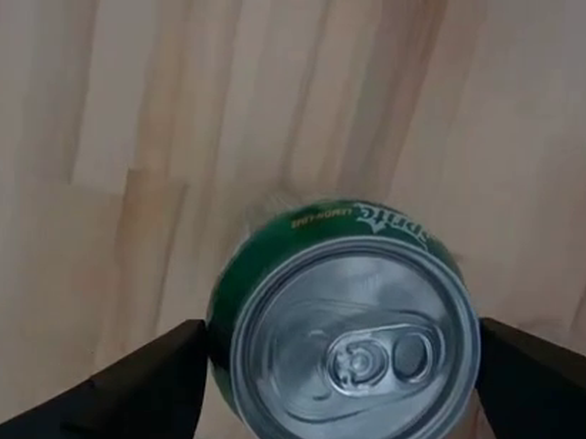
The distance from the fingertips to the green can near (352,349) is 13 millimeters.
